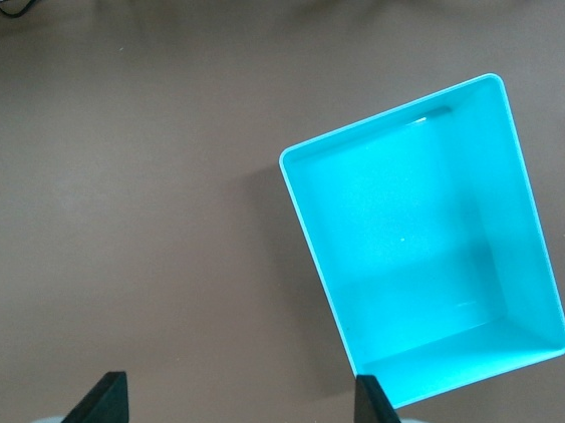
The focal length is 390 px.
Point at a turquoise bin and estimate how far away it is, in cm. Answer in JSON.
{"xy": [413, 202], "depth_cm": 51.0}
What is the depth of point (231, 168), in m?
0.508
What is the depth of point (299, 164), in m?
0.505
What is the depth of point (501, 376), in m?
0.541
